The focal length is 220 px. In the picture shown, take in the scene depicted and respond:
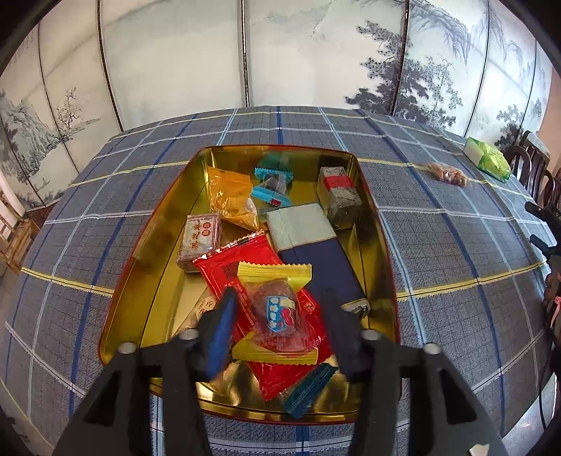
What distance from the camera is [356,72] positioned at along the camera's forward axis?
1.642ft

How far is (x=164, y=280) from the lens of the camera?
0.560ft

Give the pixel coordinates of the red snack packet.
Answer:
(242, 256)

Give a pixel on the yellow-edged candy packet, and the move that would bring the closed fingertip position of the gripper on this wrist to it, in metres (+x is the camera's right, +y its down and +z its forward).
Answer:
[277, 316], offset (-0.001, 0.003, -0.030)

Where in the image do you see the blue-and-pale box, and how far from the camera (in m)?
(312, 242), 0.178 m

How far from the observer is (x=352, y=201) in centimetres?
18.3

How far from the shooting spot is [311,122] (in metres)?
0.400

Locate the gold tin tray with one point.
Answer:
[147, 253]

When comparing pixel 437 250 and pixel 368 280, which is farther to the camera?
pixel 437 250

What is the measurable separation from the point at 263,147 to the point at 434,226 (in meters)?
0.225

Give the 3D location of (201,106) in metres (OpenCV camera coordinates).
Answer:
(-0.257, -0.434, 0.585)

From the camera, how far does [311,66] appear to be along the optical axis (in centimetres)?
49.8

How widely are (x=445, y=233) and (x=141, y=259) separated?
0.317 m

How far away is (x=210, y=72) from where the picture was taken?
0.496 m

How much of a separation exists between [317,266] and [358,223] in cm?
6.9

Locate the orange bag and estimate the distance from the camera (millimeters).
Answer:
[231, 200], 187 millimeters

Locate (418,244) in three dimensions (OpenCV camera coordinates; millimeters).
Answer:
(150, 7, 199)

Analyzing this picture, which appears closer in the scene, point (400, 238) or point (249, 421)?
point (249, 421)

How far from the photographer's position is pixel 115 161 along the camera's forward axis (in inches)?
13.26

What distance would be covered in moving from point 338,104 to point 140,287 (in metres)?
0.729

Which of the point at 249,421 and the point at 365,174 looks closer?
the point at 249,421

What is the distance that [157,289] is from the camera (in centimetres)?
16.5
